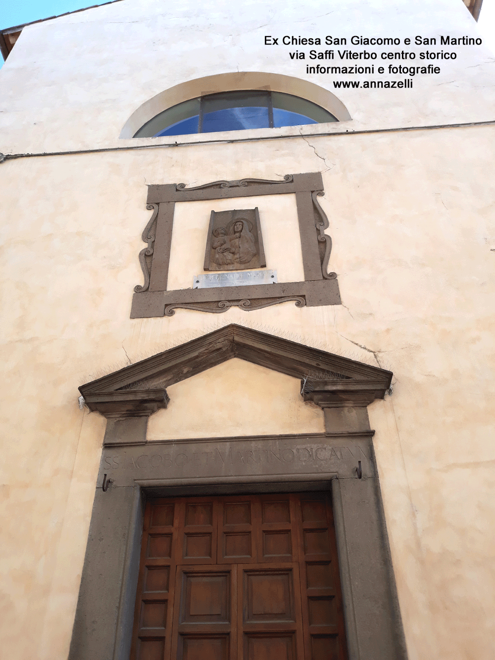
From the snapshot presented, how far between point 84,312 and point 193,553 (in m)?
2.35

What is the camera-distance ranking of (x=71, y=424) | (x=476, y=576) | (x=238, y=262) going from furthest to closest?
1. (x=238, y=262)
2. (x=71, y=424)
3. (x=476, y=576)

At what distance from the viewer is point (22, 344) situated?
16.1 ft

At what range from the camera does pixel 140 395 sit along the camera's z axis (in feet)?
14.1

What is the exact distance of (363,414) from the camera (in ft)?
13.8

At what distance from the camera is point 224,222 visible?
18.2 feet

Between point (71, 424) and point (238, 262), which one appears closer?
point (71, 424)

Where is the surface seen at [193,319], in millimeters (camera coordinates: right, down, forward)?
(-481, -92, 4914)

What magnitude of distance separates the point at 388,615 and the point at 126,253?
12.6 feet

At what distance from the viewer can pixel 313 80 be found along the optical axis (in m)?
7.23

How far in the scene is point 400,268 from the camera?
508 centimetres

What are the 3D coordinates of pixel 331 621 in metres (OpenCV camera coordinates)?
(0.55, 1.91, 3.64)

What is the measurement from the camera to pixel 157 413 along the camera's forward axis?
4383 mm

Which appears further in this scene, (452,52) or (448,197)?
(452,52)

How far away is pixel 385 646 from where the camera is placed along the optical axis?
10.9ft

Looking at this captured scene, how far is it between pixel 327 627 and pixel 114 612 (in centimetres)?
138

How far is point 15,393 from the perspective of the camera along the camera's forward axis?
459 centimetres

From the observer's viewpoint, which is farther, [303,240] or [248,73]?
[248,73]

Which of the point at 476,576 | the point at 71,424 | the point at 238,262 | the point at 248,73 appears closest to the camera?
the point at 476,576

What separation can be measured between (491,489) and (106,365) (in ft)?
10.2

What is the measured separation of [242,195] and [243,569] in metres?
3.65

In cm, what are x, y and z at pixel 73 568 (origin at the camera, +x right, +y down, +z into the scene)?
(-118, 161, 375)

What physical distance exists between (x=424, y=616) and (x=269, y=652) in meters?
1.02
